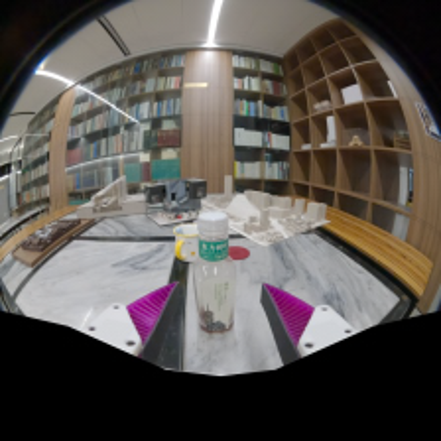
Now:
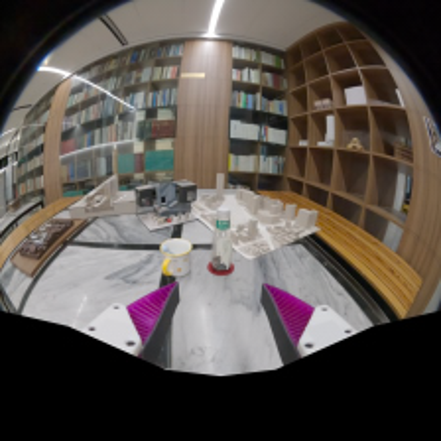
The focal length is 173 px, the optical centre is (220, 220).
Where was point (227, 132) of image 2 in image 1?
[231, 140]
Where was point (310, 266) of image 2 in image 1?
[325, 250]
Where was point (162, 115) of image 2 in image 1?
[167, 125]
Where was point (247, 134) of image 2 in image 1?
[251, 141]
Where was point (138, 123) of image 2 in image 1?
[144, 132]
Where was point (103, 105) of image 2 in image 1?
[109, 114]
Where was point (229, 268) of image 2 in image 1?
[244, 254]
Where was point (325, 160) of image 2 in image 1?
[329, 161]
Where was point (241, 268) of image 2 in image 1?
[256, 253]
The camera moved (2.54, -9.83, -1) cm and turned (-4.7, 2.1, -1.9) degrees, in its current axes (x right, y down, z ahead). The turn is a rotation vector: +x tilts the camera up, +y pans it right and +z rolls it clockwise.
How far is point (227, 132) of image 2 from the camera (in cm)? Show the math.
Same point in image 1: (231, 140)
Lens distortion: too large to triangulate
Depth: about 222.1 cm
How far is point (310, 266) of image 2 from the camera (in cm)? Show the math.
Same point in image 1: (325, 250)
Lens distortion: too large to triangulate
Depth: about 57.4 cm
